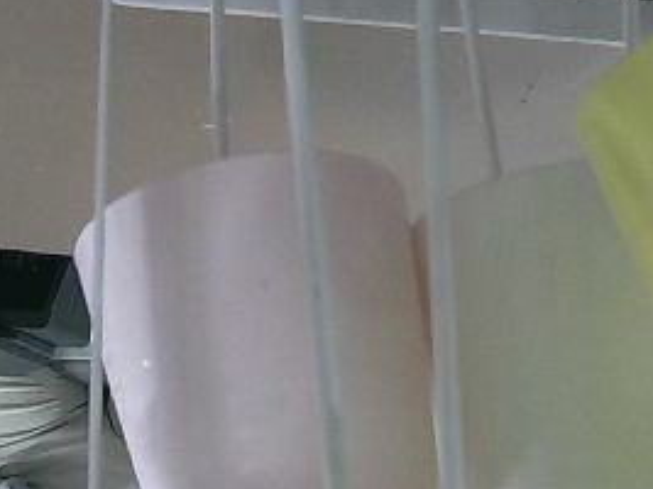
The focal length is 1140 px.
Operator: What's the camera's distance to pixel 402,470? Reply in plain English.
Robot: About 8.8 inches.
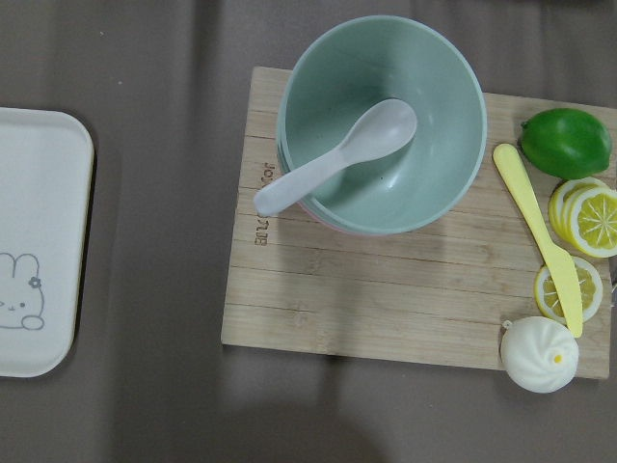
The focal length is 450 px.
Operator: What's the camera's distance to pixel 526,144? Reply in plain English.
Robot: About 14.7 inches.
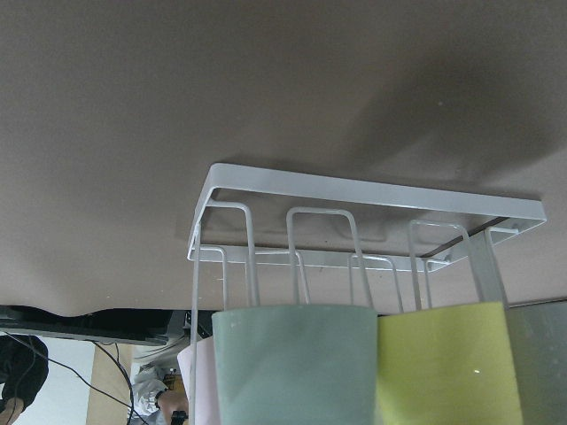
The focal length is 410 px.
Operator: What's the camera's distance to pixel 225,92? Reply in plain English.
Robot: About 6.5 inches.
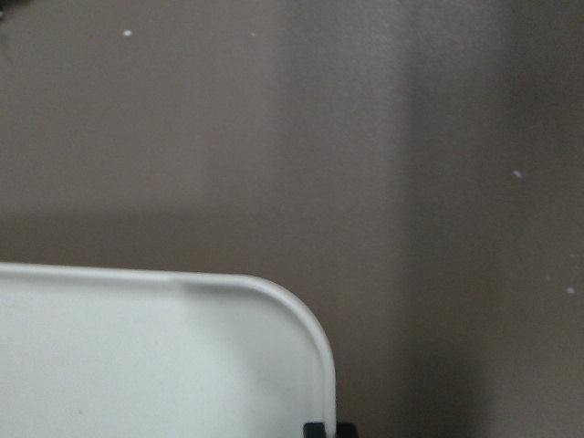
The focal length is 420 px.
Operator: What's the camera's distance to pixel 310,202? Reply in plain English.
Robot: About 7.5 inches.
